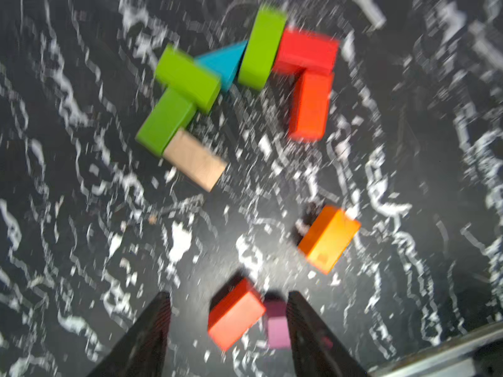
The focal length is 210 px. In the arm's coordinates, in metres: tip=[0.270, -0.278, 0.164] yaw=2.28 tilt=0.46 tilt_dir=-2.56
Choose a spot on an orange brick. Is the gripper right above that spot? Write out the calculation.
Orange brick: pixel (333, 229)
Spot straight below the gripper: (222, 230)
Offset right in the image ≈ 0.114 m
Offset up in the image ≈ 0.007 m
Image right, in the arm's axes = (cos(yaw), sin(yaw)) = (cos(2.28), sin(2.28)) = (-0.651, 0.759)
Image up, in the arm's axes = (-sin(yaw), cos(yaw)) = (-0.759, -0.651)
Move = offset right · image right + offset up · image up = 0.114 · (-0.651, 0.759) + 0.007 · (-0.759, -0.651) = (-0.080, 0.082) m
Target = tip + move = (0.270, -0.278) + (-0.080, 0.082) = (0.190, -0.196) m
Distance to move = √((-0.080)² + 0.082²) = 0.115 m
Lined up (within 0.02 m)? 0.115 ≥ 0.02, so no
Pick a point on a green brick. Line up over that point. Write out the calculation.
Green brick: pixel (172, 114)
Spot straight below the gripper: (222, 230)
Offset right in the image ≈ -0.050 m
Offset up in the image ≈ 0.114 m
Image right, in the arm's axes = (cos(yaw), sin(yaw)) = (cos(2.28), sin(2.28)) = (-0.651, 0.759)
Image up, in the arm's axes = (-sin(yaw), cos(yaw)) = (-0.759, -0.651)
Move = offset right · image right + offset up · image up = -0.050 · (-0.651, 0.759) + 0.114 · (-0.759, -0.651) = (-0.054, -0.112) m
Target = tip + move = (0.270, -0.278) + (-0.054, -0.112) = (0.216, -0.390) m
Distance to move = √((-0.054)² + (-0.112)²) = 0.124 m
Lined up already (within 0.02 m)? 0.124 ≥ 0.02, so no
